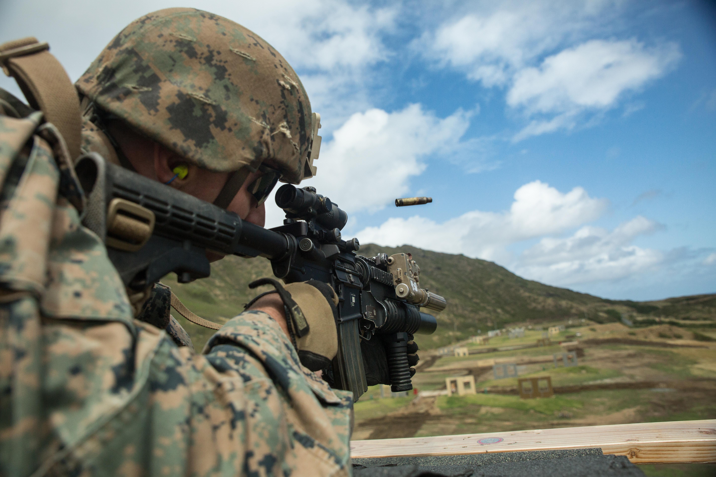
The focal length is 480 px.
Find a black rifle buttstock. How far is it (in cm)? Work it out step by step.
Location: (163, 226)
Edges: (88, 200), (283, 256)
Size in pixels = sqrt((283 - 88)^2 + (256 - 200)^2) = 203 px
Actual size: about 18.7 cm
Depth = focal length * actual size / size in pixels = 480 * 18.7 / 203 = 44.2 cm
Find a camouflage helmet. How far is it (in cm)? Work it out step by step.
Location: (207, 94)
Edges: (104, 51), (316, 145)
Size in pixels = sqrt((316 - 104)^2 + (145 - 51)^2) = 232 px
Actual size: about 25.9 cm
Depth = focal length * actual size / size in pixels = 480 * 25.9 / 232 = 53.6 cm
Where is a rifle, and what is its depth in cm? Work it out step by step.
Location: (290, 247)
Edges: (75, 170), (436, 325)
Size in pixels = sqrt((436 - 75)^2 + (325 - 170)^2) = 393 px
Actual size: about 56.0 cm
Depth = focal length * actual size / size in pixels = 480 * 56.0 / 393 = 68.4 cm
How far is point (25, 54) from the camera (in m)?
0.406
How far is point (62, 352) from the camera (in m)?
0.264
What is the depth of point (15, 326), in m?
0.251
